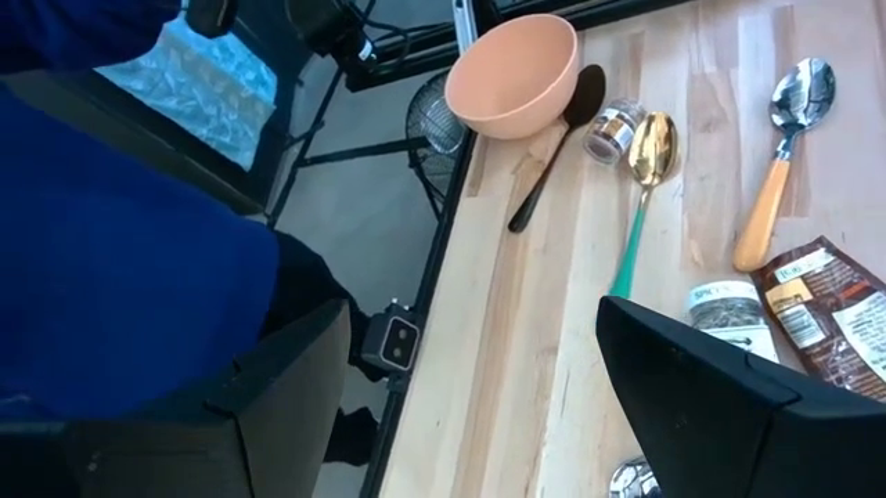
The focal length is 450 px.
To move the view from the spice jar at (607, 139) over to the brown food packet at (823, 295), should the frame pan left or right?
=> right
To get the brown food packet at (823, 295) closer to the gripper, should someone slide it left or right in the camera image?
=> left
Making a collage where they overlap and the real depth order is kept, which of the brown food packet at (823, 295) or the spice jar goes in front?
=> the brown food packet
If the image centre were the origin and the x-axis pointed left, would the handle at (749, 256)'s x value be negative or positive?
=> negative
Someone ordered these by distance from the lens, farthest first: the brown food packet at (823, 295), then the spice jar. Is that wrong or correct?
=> wrong
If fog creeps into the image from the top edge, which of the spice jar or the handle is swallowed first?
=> the spice jar
